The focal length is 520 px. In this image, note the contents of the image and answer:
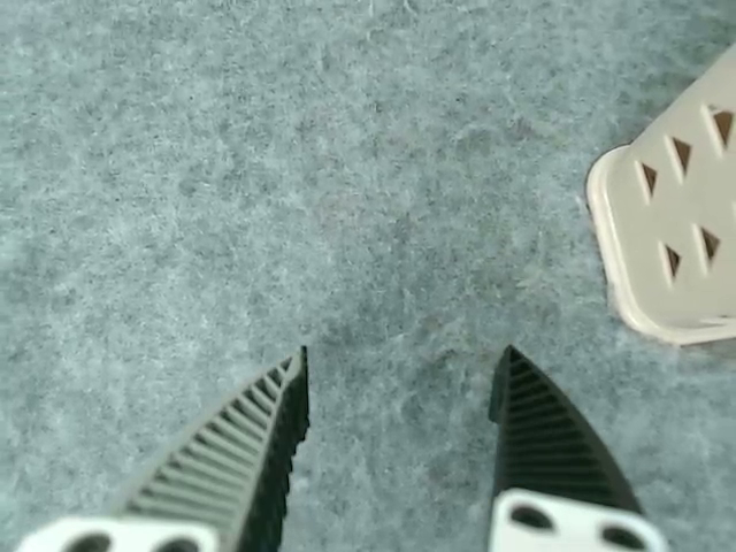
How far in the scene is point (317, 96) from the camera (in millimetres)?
180

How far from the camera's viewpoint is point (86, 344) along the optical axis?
0.167 m

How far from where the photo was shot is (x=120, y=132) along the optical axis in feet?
0.591

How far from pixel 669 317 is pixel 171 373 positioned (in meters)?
0.151

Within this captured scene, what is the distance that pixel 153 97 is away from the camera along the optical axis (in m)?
0.182

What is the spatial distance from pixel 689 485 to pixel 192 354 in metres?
0.157

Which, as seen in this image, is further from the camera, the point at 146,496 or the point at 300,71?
the point at 300,71

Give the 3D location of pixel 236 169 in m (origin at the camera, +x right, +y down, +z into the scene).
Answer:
(-0.044, -0.037, 0.176)

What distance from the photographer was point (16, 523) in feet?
0.519

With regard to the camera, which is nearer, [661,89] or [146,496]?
[146,496]

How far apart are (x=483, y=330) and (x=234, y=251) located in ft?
0.280

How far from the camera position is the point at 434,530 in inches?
6.12

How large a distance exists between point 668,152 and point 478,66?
7.2 cm

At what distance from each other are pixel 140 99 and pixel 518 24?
0.134 meters

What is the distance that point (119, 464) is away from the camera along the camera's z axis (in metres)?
0.161

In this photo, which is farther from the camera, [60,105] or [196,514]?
[60,105]

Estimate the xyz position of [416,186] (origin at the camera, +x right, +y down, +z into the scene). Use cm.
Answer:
(1.7, -3.1, 17.3)

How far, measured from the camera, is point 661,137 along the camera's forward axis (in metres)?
0.137

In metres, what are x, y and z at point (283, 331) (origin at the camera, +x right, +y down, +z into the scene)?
(-0.027, 0.017, 0.166)

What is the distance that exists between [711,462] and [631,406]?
28 millimetres

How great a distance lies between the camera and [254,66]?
0.601ft
